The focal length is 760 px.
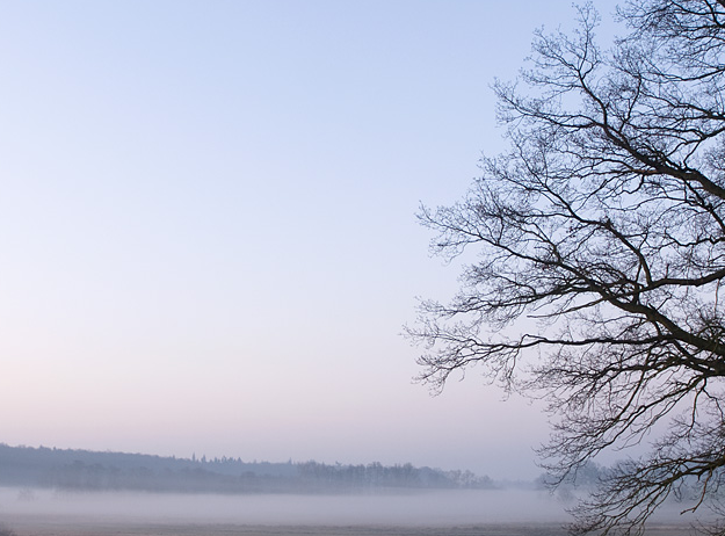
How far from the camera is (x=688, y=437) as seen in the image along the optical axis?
12648 mm

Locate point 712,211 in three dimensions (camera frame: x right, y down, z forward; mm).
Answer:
(5930, -951, 12733)

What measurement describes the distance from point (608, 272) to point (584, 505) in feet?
13.1

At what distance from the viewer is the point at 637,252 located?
42.9 ft

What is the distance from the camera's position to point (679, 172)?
1317cm

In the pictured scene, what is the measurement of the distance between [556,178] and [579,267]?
176 centimetres

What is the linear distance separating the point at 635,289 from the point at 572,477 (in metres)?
3.69

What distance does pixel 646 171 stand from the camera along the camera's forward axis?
13580mm

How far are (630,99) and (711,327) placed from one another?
14.5ft

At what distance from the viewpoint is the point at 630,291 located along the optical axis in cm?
1295

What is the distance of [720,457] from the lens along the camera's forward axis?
1236cm

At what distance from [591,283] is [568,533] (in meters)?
4.29

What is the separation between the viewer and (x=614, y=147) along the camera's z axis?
1377 cm

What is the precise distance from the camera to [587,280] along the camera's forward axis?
13208 mm

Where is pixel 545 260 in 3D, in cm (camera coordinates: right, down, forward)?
(329, -14, 1356)

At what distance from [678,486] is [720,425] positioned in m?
1.34

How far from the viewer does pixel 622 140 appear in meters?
13.6

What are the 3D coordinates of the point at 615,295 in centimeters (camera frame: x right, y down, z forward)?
(438, 47, 1306)
